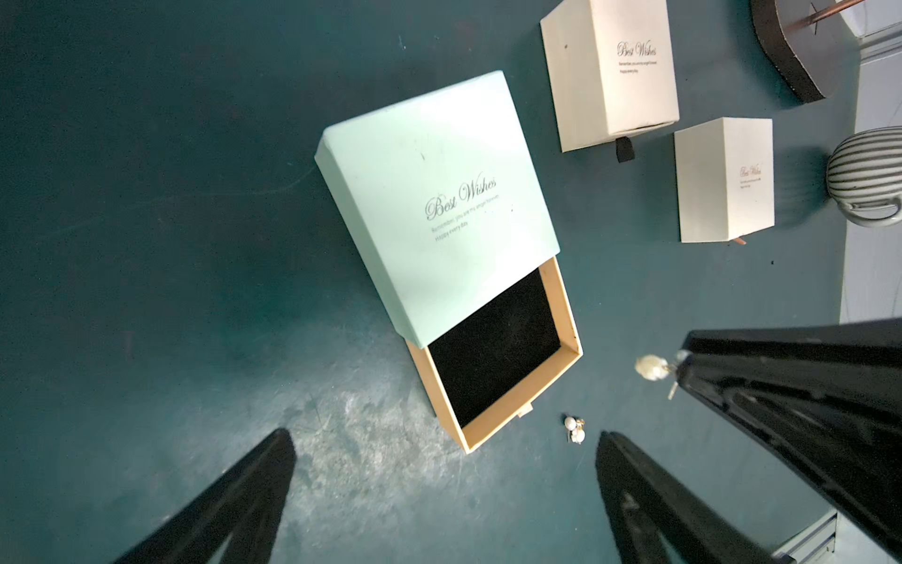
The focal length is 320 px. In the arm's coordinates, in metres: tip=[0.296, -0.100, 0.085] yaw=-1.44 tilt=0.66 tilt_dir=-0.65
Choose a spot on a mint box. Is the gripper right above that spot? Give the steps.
Mint box: at (427, 171)
Going straight down, the gripper lands at: (378, 378)
Error right in the picture ≈ 0.010 m
Error up in the picture ≈ 0.090 m
Picture right, in the arm's axes = (cos(yaw), sin(yaw)) = (cos(-1.44), sin(-1.44)) = (0.130, -0.991)
Picture up, in the arm's axes = (-sin(yaw), cos(yaw)) = (0.991, 0.130)
Move = error right × picture right + error up × picture up = 0.010 × (0.130, -0.991) + 0.090 × (0.991, 0.130) = (0.090, 0.002) m
Target = tip + move = (0.296, -0.100) + (0.090, 0.002) = (0.386, -0.098) m
Distance to move = √(0.090² + 0.002²) = 0.090 m
Lined up (within 0.02 m)? 0.090 ≥ 0.02, so no
